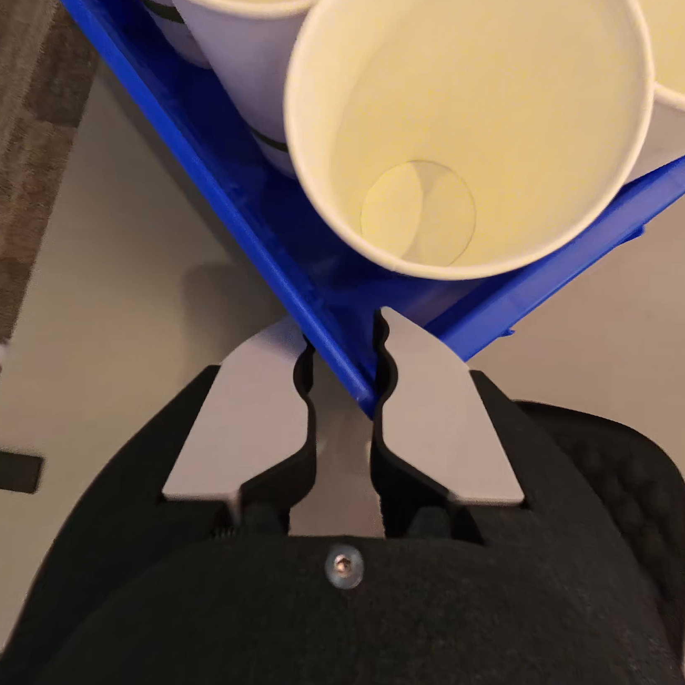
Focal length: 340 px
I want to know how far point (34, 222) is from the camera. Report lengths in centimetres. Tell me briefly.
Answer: Close to 95.0 cm.
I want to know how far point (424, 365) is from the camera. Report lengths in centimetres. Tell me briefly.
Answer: Roughly 9.6 cm.
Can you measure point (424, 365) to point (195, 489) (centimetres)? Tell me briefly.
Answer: About 6.4 cm.
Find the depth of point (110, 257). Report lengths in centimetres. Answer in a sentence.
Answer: Its depth is about 19.7 cm.
